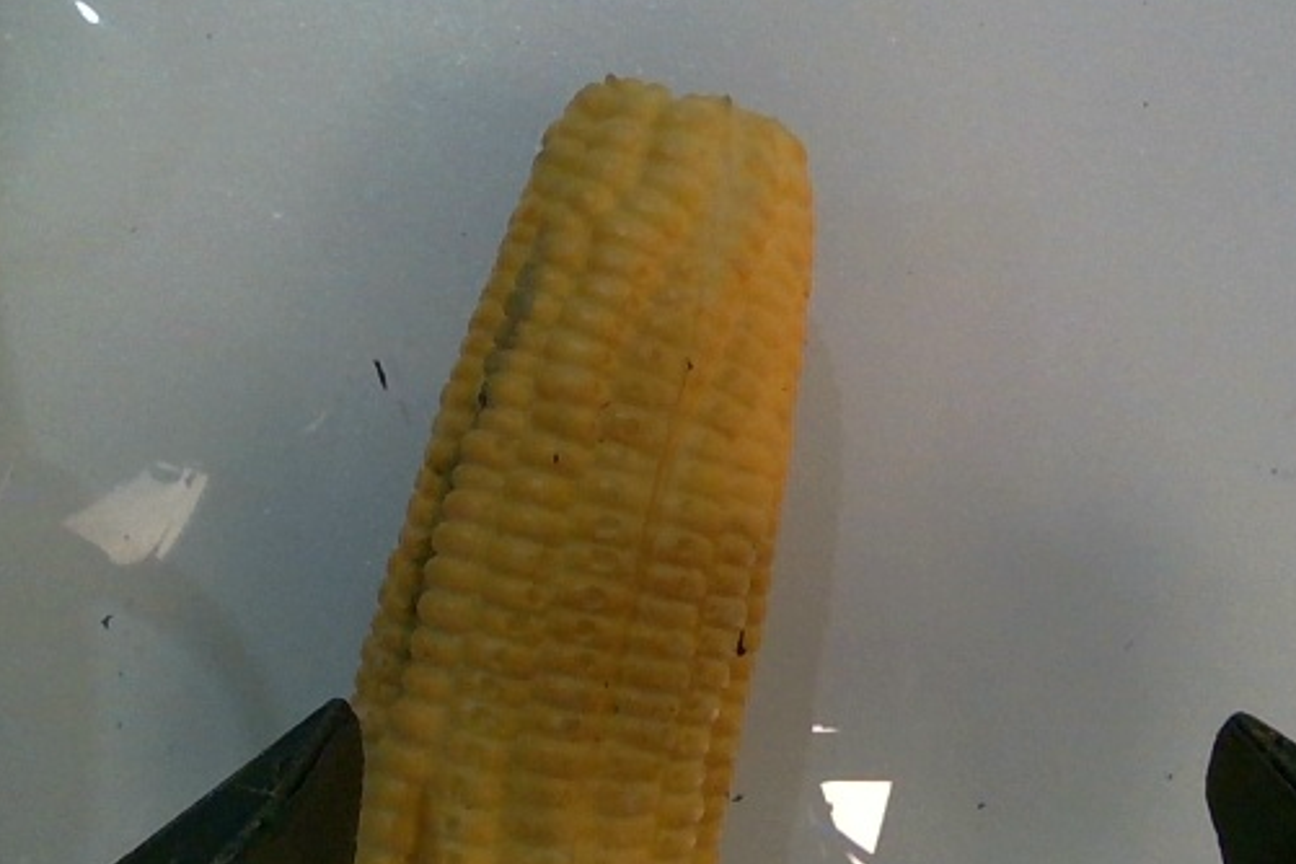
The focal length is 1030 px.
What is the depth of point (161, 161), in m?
0.167
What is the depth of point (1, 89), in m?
0.167
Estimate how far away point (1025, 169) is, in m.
0.172
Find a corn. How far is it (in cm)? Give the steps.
Location: (583, 632)
Opposite edges: (383, 587), (753, 660)
Apparent size = sqrt((753 - 383)^2 + (660 - 587)^2) = 377 px
Physical size: about 4.6 cm
Distance = focal length * physical size / apparent size = 1030 * 4.6 / 377 = 12.6 cm
